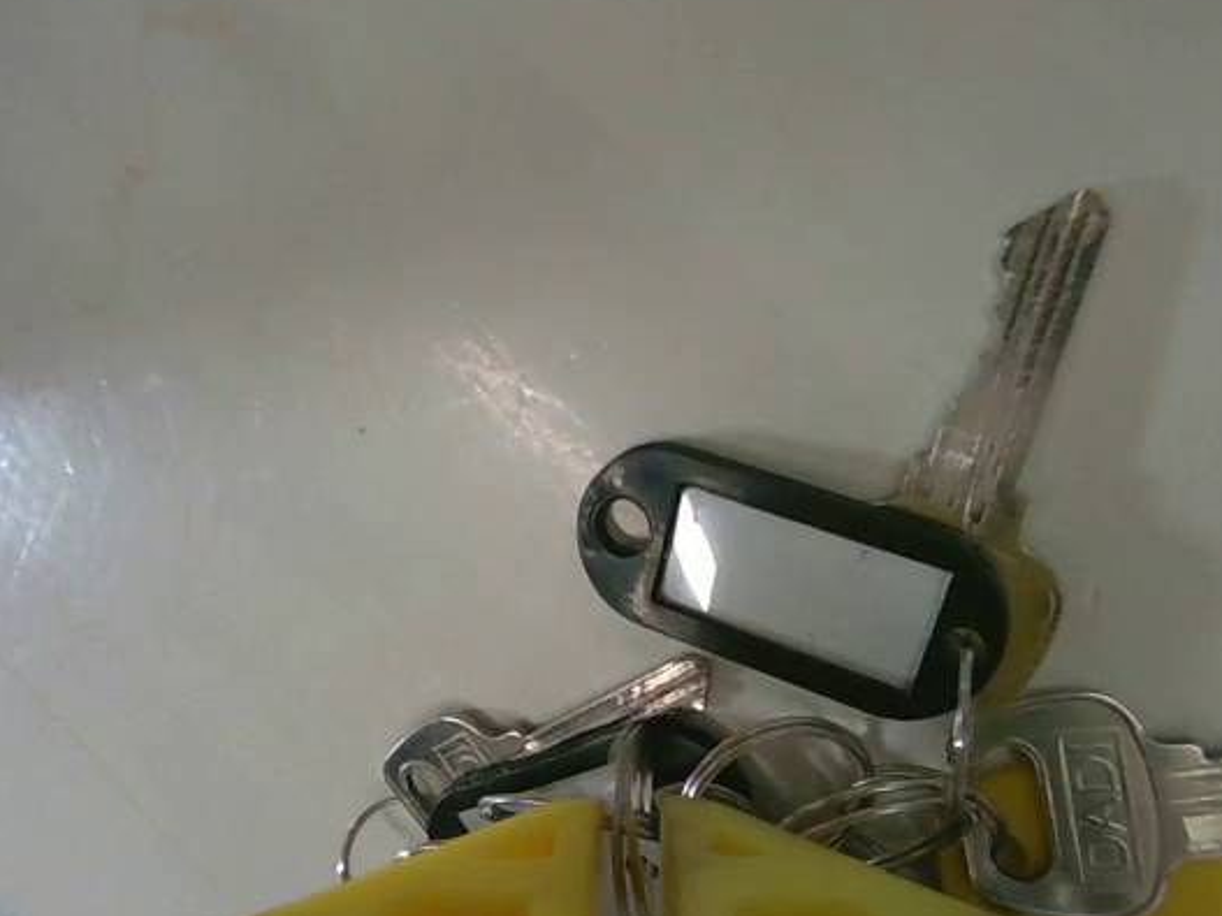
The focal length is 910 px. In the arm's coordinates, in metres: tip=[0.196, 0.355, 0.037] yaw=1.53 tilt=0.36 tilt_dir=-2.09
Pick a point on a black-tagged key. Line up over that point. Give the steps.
Black-tagged key: pixel (803, 576)
Going straight down, the gripper lands at: (686, 749)
Error right in the image ≈ 0.012 m
Error up in the image ≈ 0.025 m
Image right, in the arm's axes = (cos(yaw), sin(yaw)) = (cos(1.53), sin(1.53)) = (0.041, 0.999)
Image up, in the arm's axes = (-sin(yaw), cos(yaw)) = (-0.999, 0.041)
Move = error right × image right + error up × image up = 0.012 × (0.041, 0.999) + 0.025 × (-0.999, 0.041) = (-0.024, 0.013) m
Goal = tip + move = (0.196, 0.355) + (-0.024, 0.013) = (0.172, 0.368) m
Distance to move = √((-0.024)² + 0.013²) = 0.027 m
Lined up before the move (within 0.02 m)? 0.027 ≥ 0.02, so no
